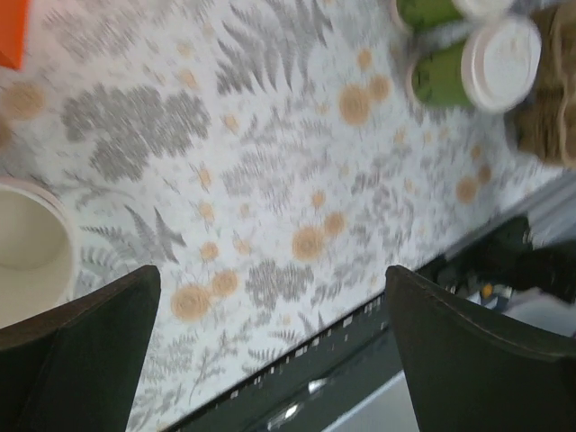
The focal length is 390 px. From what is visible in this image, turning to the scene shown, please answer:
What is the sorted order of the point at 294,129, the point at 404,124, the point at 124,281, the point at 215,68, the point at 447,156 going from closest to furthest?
the point at 124,281 < the point at 215,68 < the point at 294,129 < the point at 404,124 < the point at 447,156

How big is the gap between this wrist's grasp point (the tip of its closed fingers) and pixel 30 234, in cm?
25.3

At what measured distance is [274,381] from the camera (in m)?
0.456

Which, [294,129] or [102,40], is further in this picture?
[294,129]

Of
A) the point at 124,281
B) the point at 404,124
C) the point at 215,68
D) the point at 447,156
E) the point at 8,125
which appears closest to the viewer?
the point at 124,281

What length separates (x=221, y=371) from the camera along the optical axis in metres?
0.427

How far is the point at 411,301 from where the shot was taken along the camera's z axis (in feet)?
0.400

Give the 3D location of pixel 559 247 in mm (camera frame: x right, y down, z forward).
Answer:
(325, 38, 465)

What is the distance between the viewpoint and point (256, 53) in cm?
40.1

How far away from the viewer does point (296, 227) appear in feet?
1.461

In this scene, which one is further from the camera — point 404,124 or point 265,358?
point 404,124

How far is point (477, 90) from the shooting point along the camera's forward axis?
1.271ft

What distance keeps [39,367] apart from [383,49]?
1.588 ft

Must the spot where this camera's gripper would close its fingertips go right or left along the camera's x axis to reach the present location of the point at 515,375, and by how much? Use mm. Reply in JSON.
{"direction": "right", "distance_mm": 46}

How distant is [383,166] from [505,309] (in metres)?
0.340

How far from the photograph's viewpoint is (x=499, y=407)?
0.244 feet

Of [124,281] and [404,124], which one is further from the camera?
[404,124]

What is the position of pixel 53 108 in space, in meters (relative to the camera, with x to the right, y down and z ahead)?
(-0.204, -0.093, 0.330)

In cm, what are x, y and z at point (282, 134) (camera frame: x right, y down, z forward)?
(-0.7, -8.9, 42.4)

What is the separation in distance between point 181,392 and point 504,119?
1.861ft

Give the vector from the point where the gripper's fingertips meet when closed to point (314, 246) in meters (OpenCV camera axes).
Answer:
(0.036, 0.015, 0.309)

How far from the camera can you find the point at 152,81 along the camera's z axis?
0.362 metres

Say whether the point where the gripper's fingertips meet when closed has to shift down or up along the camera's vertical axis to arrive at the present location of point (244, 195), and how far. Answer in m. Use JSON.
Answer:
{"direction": "up", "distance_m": 0.042}

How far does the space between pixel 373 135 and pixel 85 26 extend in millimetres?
322

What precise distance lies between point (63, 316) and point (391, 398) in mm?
541

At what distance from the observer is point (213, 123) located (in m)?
0.391

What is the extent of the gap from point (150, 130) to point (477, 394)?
0.353 metres
